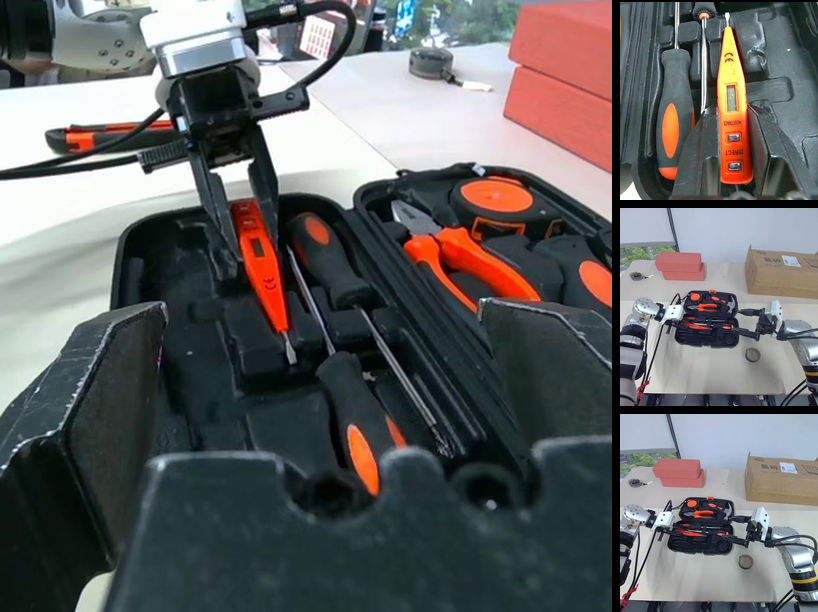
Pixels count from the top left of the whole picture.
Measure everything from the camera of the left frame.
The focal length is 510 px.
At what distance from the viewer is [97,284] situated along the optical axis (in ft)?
0.97

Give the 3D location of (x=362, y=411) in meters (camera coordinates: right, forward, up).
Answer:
(0.024, 0.210, -0.044)

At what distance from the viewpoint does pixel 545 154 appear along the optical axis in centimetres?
47.2

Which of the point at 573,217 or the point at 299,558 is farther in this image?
the point at 573,217

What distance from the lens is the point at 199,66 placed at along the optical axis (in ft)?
0.81

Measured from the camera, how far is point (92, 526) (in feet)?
0.20

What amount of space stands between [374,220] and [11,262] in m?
0.23

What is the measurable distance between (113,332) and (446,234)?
10.05 inches

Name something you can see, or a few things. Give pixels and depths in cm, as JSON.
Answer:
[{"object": "black-and-orange utility knife", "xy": [98, 132], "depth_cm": 43.6}]

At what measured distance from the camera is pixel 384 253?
11.33 inches

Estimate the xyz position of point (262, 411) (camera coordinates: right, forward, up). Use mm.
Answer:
(-18, 210, -44)

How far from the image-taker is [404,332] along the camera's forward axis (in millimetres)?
244

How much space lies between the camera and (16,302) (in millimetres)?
281

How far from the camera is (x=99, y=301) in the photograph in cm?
28.4

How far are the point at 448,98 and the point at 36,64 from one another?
1.484 feet

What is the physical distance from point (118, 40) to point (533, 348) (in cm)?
29.9

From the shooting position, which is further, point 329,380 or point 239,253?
point 239,253

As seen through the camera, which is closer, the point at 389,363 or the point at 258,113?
the point at 389,363
